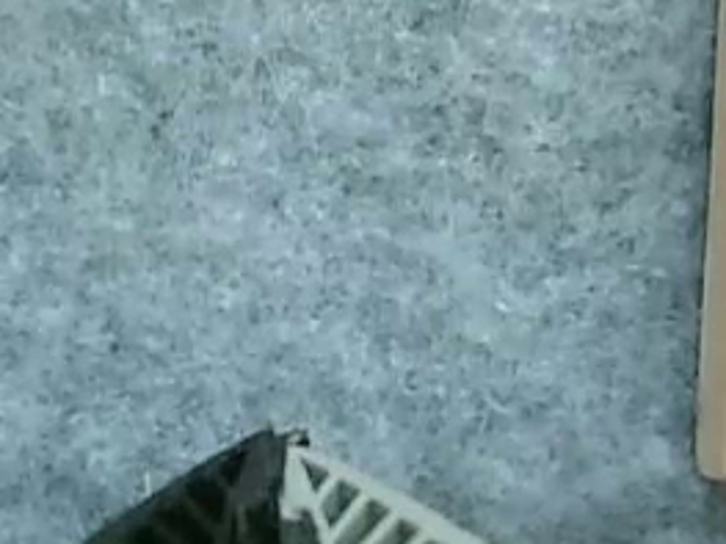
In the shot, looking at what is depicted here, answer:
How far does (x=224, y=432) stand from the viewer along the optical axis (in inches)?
5.10

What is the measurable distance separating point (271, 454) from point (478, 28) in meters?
0.051

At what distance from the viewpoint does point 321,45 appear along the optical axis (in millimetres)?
133

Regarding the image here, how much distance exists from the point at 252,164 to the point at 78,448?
3.5 cm

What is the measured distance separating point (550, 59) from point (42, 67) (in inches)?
2.13

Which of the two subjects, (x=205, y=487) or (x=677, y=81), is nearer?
(x=205, y=487)

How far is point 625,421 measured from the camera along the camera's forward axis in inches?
5.28

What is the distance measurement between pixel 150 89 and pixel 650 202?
55 mm

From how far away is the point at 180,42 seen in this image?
13.2 cm

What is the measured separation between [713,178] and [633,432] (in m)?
0.028

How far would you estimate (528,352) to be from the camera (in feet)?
0.438

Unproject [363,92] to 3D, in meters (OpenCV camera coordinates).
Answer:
(0.000, -0.019, 0.133)

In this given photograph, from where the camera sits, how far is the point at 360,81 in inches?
5.25

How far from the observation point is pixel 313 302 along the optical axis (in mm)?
131

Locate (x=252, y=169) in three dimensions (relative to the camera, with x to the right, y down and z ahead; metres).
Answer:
(-0.012, -0.011, 0.132)

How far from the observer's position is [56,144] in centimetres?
12.9

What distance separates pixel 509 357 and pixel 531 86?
29mm

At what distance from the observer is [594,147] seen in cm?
13.6

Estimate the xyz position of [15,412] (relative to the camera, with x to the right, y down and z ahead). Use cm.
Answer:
(-3.6, 1.4, 12.7)
